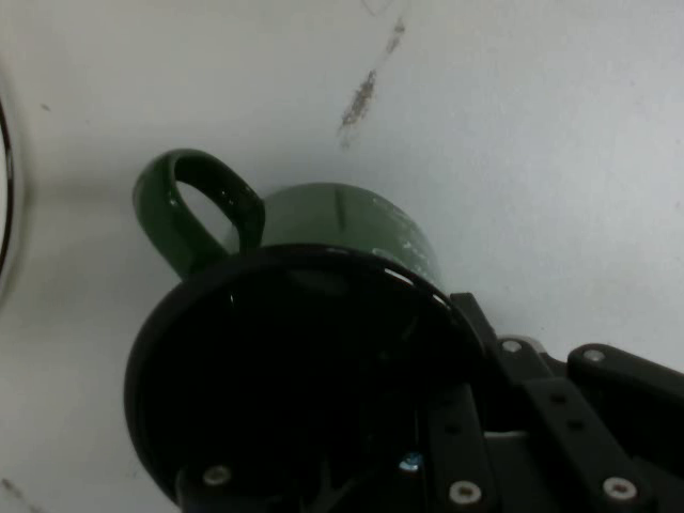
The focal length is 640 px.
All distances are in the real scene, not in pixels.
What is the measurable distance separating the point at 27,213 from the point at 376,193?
0.417 feet

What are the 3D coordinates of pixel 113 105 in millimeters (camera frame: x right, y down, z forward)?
(-81, -53, 231)

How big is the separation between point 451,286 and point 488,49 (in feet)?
0.273

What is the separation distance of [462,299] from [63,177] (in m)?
0.149

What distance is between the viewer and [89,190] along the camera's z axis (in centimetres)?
23.5

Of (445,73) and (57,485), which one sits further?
(57,485)

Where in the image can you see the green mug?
[331,220]

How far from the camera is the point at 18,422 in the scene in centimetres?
24.8

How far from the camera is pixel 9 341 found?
24.4 centimetres

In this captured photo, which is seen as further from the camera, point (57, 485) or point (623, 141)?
point (57, 485)

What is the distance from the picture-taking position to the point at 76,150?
233 millimetres

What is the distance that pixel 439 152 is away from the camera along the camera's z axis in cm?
22.7

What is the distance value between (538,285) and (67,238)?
0.171m

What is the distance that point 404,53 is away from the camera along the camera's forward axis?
224 millimetres

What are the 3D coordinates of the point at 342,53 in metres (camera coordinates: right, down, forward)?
(0.000, -0.070, 0.225)

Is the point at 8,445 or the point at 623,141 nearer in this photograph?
the point at 623,141

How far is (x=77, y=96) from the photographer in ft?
0.758

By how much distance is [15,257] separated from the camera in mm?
240
